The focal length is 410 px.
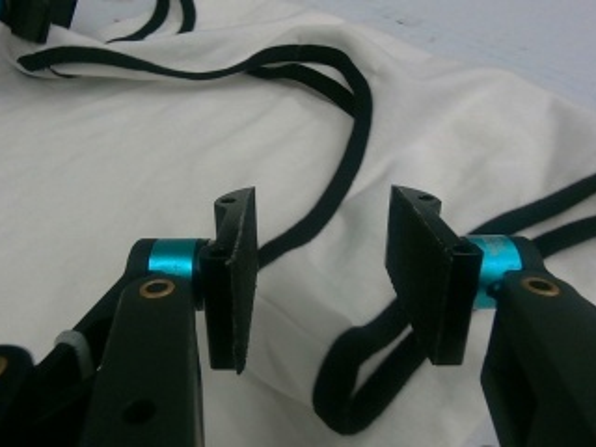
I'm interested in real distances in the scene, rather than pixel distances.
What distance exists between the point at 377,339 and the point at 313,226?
51mm

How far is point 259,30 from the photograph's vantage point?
0.812ft

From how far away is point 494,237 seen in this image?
8.6 cm

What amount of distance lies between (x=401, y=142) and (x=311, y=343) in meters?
0.107

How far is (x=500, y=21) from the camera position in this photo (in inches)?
11.19

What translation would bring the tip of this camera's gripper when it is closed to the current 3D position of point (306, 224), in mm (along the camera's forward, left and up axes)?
(48, 1, 6)

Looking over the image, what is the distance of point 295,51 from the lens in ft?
0.773

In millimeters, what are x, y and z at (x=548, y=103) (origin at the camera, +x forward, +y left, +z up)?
(215, -130, 63)

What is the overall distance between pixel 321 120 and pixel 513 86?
0.351 ft

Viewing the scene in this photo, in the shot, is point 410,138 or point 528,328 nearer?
point 528,328

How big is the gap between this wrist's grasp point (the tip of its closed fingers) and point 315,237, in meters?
0.044

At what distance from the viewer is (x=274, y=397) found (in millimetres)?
120

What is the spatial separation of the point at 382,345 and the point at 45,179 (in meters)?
0.167

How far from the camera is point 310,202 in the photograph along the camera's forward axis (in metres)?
0.170

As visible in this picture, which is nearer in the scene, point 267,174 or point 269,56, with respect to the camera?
point 267,174

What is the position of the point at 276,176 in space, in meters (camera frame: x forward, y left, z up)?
(0.180, 0.010, 0.021)

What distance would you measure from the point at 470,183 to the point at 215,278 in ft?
0.450

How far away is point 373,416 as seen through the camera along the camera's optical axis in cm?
11.5

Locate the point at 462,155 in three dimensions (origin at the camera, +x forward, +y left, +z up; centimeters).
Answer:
(18.7, -7.5, 3.1)

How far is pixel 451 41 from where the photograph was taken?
26.6 cm

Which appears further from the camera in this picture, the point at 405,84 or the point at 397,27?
the point at 397,27

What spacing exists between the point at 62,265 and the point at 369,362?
119 mm

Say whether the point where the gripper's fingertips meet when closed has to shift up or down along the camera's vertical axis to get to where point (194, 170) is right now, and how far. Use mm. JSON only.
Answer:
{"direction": "up", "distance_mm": 31}

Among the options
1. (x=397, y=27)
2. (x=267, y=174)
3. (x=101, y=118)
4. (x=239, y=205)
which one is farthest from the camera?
(x=397, y=27)

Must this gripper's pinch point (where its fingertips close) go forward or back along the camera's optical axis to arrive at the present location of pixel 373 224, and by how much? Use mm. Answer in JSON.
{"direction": "forward", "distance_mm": 48}

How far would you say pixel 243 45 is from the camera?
24.3cm

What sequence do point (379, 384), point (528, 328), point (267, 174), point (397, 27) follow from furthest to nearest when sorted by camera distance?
1. point (397, 27)
2. point (267, 174)
3. point (379, 384)
4. point (528, 328)
